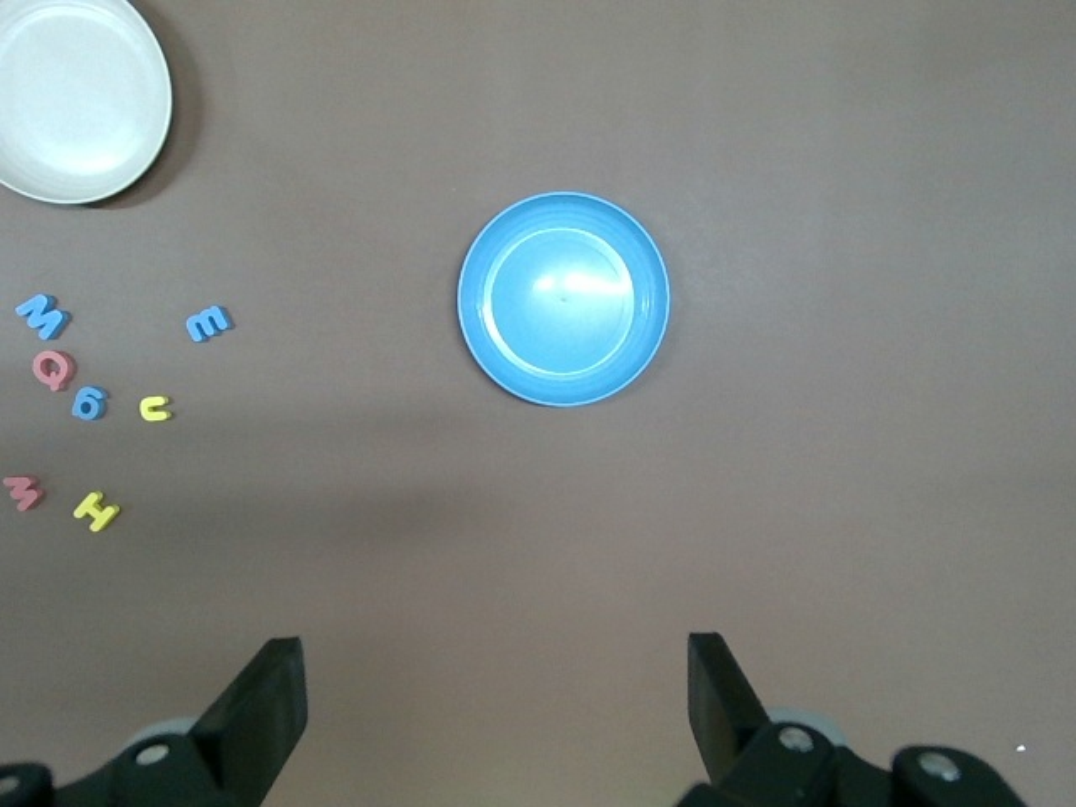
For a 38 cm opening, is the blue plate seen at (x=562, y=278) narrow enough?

Yes

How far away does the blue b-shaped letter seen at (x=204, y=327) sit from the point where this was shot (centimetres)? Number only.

61.7

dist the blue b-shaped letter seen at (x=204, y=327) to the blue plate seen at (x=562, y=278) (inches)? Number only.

13.6

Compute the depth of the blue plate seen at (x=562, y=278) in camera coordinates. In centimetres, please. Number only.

62.1

